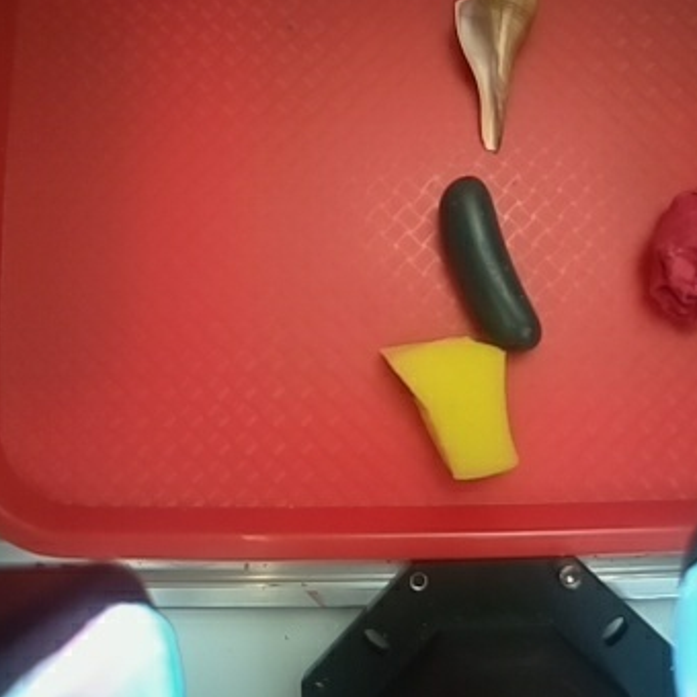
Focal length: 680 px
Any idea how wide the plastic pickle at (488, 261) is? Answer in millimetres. I'd put it at 24 mm.
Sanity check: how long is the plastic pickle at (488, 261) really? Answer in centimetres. I'd say 7.0 cm.
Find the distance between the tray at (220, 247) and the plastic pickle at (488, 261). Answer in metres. Around 0.112 m, point to point.
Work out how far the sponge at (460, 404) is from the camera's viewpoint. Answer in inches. The depth is 9.8 in.
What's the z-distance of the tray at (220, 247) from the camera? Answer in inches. Depth: 11.1 in.
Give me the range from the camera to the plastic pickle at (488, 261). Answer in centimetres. Estimated at 26.0 cm.
